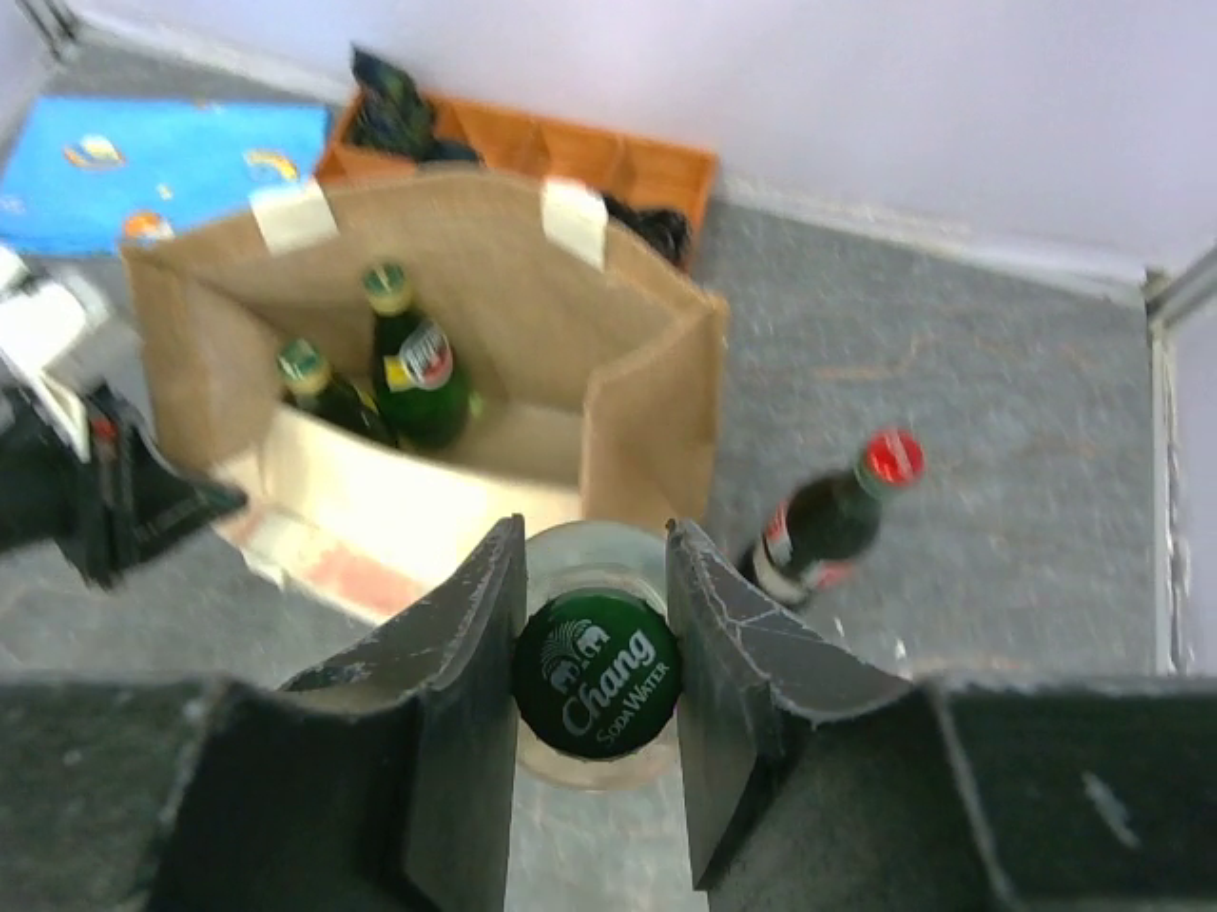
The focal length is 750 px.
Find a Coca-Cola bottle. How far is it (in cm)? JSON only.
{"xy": [826, 523], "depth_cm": 40.1}
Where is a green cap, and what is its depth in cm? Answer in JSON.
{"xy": [598, 656], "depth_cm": 11.7}
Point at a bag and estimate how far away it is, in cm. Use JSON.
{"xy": [615, 436], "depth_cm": 37.2}
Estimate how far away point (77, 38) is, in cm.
78.0
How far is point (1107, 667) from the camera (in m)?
0.549
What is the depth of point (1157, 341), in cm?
68.1
